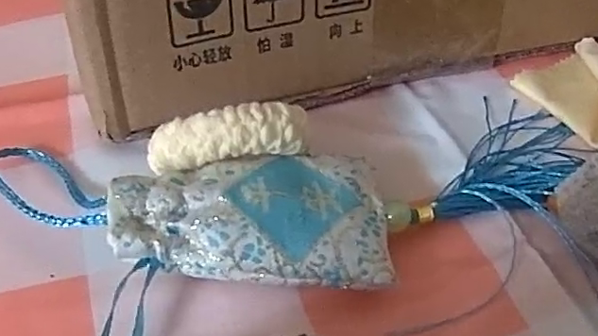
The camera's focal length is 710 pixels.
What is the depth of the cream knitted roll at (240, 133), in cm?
20.3
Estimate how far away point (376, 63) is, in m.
0.251
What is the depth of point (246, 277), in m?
0.183
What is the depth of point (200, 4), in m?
0.210
